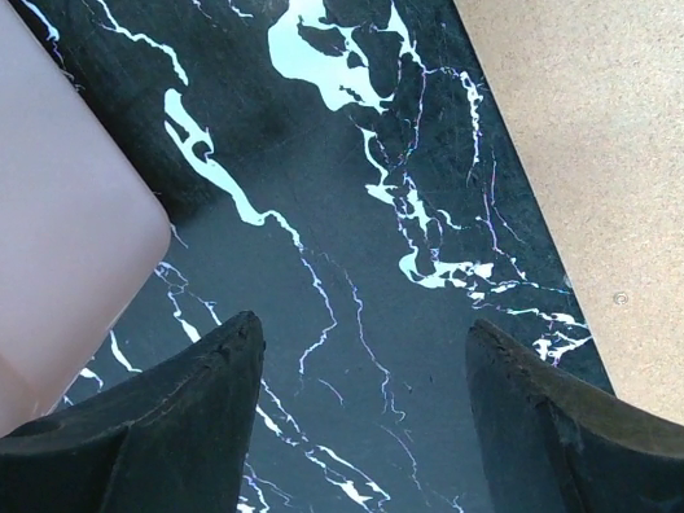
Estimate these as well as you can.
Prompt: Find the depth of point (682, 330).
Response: 17.6 cm

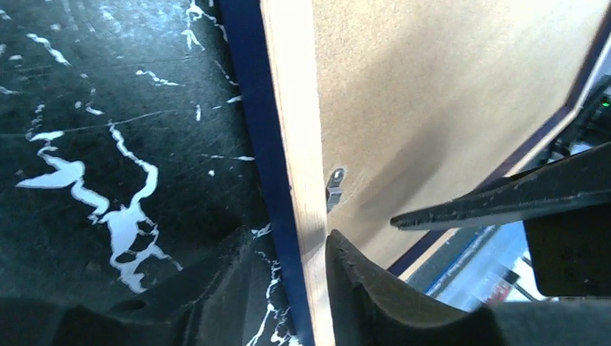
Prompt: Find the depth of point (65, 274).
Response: 10.3 cm

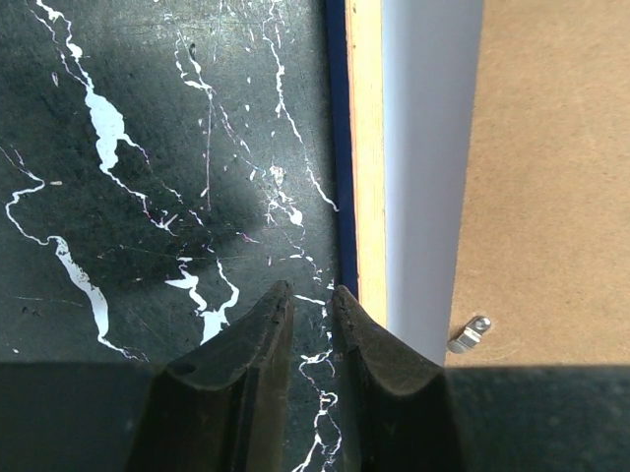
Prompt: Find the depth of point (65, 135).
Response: 15.3 cm

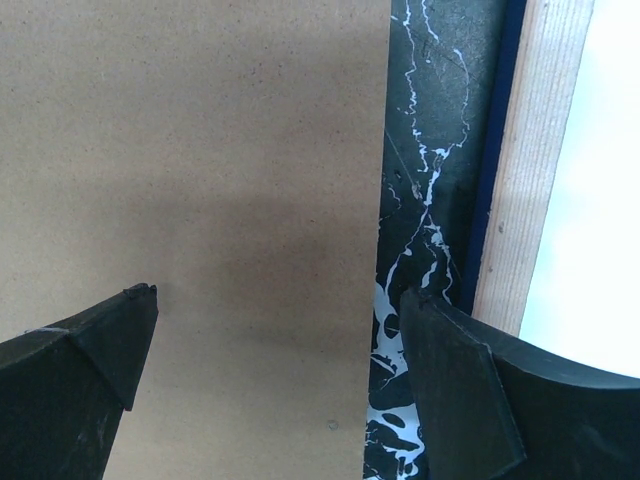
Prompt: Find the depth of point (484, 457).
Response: 8.6 cm

